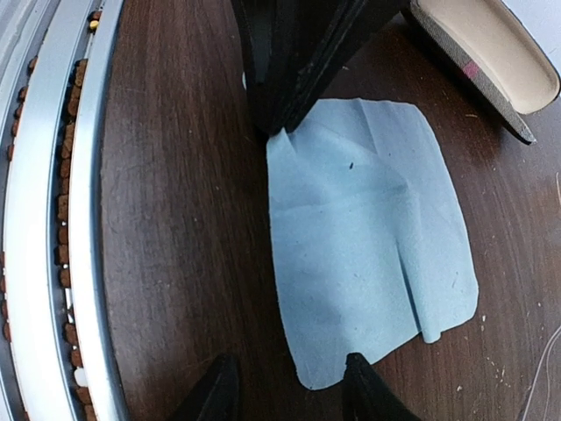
How far off is the spot at pixel (281, 52) from whoever took this picture in inches?

It's roughly 2.9 inches from the lens.

does the spot at pixel (214, 319) sit closer to the lens than the spot at pixel (526, 118) does
Return a boolean.

True

Which has the lower depth value, the spot at pixel (223, 344) or the spot at pixel (539, 178)?

It's the spot at pixel (223, 344).

What is the depth value of the spot at pixel (339, 195) in inches?

It's about 5.1 inches away.

Estimate the real-world distance between the spot at pixel (339, 195) and the spot at pixel (90, 103). I need it in inches.

roughly 4.6 inches

